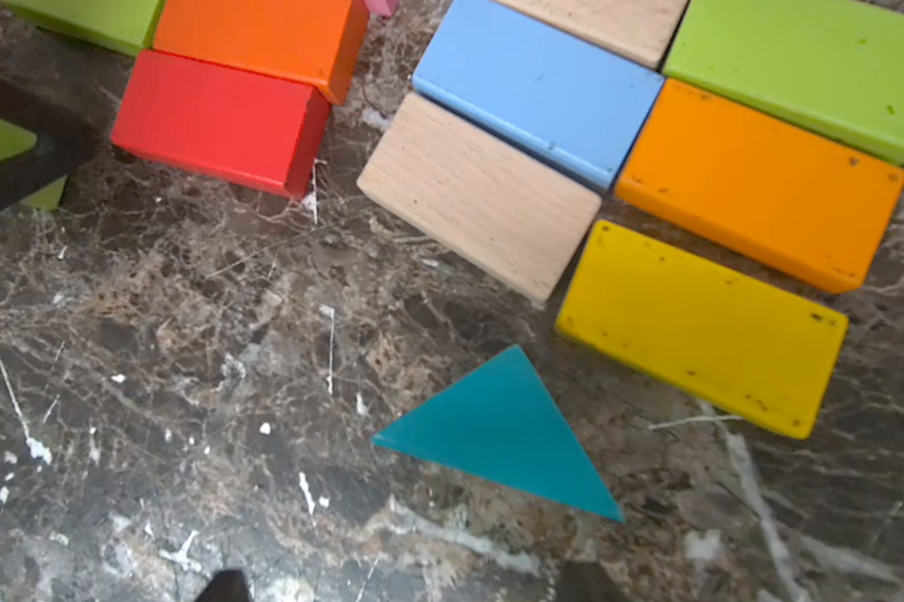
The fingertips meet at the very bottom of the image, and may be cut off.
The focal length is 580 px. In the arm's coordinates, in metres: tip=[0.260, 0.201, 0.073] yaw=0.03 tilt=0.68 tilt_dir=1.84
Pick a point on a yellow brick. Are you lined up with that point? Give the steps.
Yellow brick: pixel (724, 336)
Going straight down, the gripper lands at: (455, 515)
Error right in the image: about 0.066 m
Error up in the image: about 0.043 m
Image right, in the arm's axes = (cos(yaw), sin(yaw)) = (cos(0.03), sin(0.03)) = (1.000, 0.030)
Image up, in the arm's axes = (-sin(yaw), cos(yaw)) = (-0.030, 1.000)
Move = error right * image right + error up * image up = 0.066 * (1.000, 0.030) + 0.043 * (-0.030, 1.000) = (0.065, 0.045) m
New position = tip + move = (0.260, 0.201) + (0.065, 0.045) = (0.325, 0.246) m
Distance to move = sqrt(0.065^2 + 0.045^2) = 0.079 m
Lined up (within 0.02 m)? 0.079 >= 0.02, so no
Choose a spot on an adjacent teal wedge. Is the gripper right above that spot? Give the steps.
Adjacent teal wedge: pixel (493, 429)
Going straight down, the gripper lands at: (455, 515)
Error right in the image: about 0.013 m
Error up in the image: about 0.024 m
Image right, in the arm's axes = (cos(yaw), sin(yaw)) = (cos(0.03), sin(0.03)) = (1.000, 0.030)
Image up, in the arm's axes = (-sin(yaw), cos(yaw)) = (-0.030, 1.000)
Move = error right * image right + error up * image up = 0.013 * (1.000, 0.030) + 0.024 * (-0.030, 1.000) = (0.012, 0.024) m
New position = tip + move = (0.260, 0.201) + (0.012, 0.024) = (0.272, 0.225) m
Distance to move = sqrt(0.012^2 + 0.024^2) = 0.027 m
Lined up (within 0.02 m)? 0.027 >= 0.02, so no
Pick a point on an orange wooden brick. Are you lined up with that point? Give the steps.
Orange wooden brick: pixel (741, 176)
Going straight down, the gripper lands at: (455, 515)
Error right in the image: about 0.072 m
Error up in the image: about 0.079 m
Image right, in the arm's axes = (cos(yaw), sin(yaw)) = (cos(0.03), sin(0.03)) = (1.000, 0.030)
Image up, in the arm's axes = (-sin(yaw), cos(yaw)) = (-0.030, 1.000)
Move = error right * image right + error up * image up = 0.072 * (1.000, 0.030) + 0.079 * (-0.030, 1.000) = (0.070, 0.081) m
New position = tip + move = (0.260, 0.201) + (0.070, 0.081) = (0.330, 0.282) m
Distance to move = sqrt(0.070^2 + 0.081^2) = 0.107 m
Lined up (within 0.02 m)? 0.107 >= 0.02, so no
